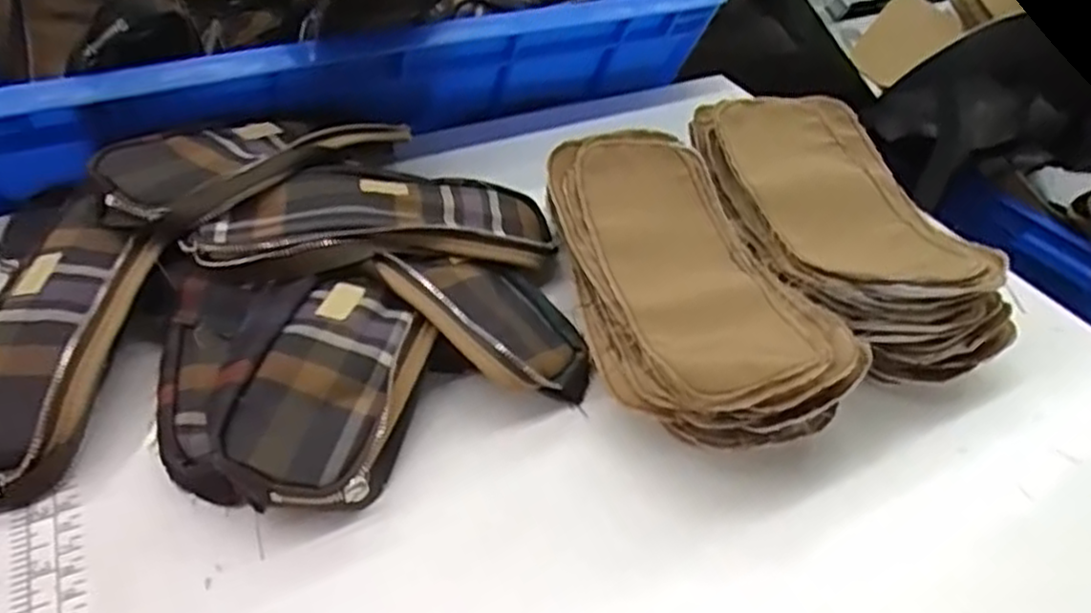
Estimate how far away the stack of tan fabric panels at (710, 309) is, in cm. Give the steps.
Edges: (558, 145), (812, 434)
Actual size: about 19.0 cm
Size in pixels = sqrt((812 - 558)^2 + (434 - 145)^2) = 385 px
Focal length: about 750 px
Distance = focal length * actual size / size in pixels = 750 * 19.0 / 385 = 37.0 cm
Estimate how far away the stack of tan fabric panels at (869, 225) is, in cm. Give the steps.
Edges: (720, 101), (971, 370)
Actual size: about 20.5 cm
Size in pixels = sqrt((971 - 720)^2 + (370 - 101)^2) = 368 px
Distance = focal length * actual size / size in pixels = 750 * 20.5 / 368 = 41.8 cm
